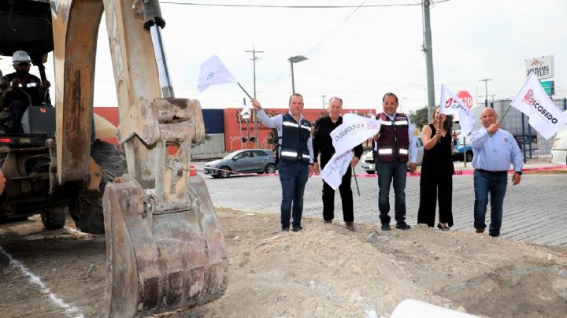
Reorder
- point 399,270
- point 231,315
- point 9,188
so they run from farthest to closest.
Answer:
point 9,188 > point 399,270 > point 231,315

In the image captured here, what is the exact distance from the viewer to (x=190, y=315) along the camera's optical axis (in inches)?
131

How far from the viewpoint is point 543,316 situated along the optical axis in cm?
374

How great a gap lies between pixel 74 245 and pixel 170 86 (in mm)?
4918

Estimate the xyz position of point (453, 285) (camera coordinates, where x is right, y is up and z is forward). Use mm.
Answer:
(1498, -1116, 4055)

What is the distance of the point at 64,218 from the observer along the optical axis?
821cm

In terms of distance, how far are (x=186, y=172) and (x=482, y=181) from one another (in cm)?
460

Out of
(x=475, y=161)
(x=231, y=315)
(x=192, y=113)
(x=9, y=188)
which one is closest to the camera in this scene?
(x=192, y=113)

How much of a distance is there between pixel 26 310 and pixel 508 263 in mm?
4528

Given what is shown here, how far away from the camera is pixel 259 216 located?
340 inches

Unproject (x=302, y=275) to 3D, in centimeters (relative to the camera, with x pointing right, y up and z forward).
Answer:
(17, -100, 394)

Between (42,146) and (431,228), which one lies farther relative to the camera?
(431,228)

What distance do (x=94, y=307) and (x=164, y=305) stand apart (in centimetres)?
164

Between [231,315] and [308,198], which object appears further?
[308,198]

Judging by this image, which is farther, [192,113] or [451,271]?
[451,271]

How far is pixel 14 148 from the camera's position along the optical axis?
5129 mm

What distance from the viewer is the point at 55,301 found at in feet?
13.6

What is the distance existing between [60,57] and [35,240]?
14.9 ft

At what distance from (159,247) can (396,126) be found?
451 centimetres

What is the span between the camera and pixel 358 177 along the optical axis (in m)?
17.0

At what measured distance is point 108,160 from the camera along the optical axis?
5230 mm

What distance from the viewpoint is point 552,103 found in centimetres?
651

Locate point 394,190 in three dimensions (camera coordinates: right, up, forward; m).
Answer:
(1.56, -0.45, 6.42)
